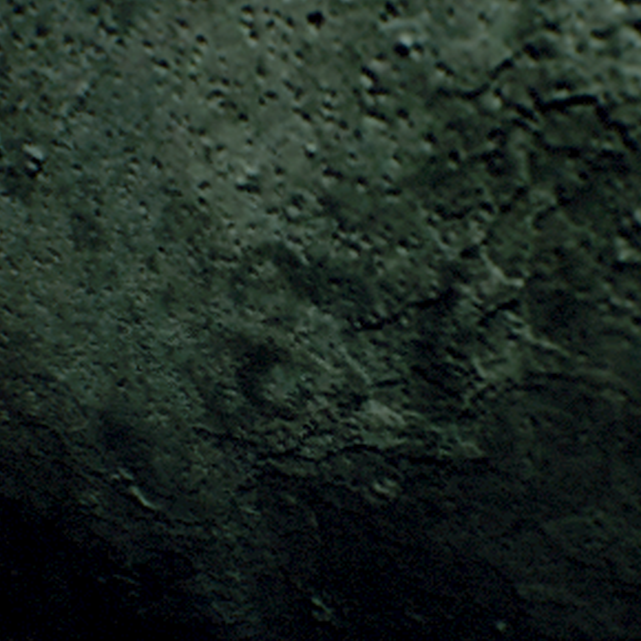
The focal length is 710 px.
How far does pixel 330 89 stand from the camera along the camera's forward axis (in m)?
0.46

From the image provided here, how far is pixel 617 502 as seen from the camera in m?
0.50

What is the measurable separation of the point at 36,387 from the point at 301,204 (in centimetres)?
40

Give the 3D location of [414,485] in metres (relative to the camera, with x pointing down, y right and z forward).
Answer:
(0.14, 0.08, 0.57)

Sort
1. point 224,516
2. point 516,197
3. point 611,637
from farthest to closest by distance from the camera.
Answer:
point 224,516
point 611,637
point 516,197

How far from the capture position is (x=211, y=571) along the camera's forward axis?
747mm

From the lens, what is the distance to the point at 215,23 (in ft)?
1.55

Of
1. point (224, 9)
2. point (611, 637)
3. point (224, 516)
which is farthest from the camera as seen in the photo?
point (224, 516)

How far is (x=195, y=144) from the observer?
518 millimetres

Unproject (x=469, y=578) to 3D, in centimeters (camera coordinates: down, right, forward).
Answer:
(22, 13, 59)

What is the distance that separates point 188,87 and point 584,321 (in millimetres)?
309

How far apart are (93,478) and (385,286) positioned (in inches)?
17.3

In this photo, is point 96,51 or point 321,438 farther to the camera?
point 321,438

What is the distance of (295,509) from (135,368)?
0.65 feet

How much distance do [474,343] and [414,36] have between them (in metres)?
0.20

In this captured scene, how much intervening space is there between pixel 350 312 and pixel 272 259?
70 millimetres

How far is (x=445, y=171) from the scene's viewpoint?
0.45 metres

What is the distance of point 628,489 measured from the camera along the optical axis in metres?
0.49

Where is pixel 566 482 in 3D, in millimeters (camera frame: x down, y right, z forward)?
(120, 179, 506)

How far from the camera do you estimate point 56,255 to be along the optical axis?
632mm

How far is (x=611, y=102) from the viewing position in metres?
0.39

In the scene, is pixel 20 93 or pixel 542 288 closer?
pixel 542 288

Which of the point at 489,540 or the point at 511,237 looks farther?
the point at 489,540
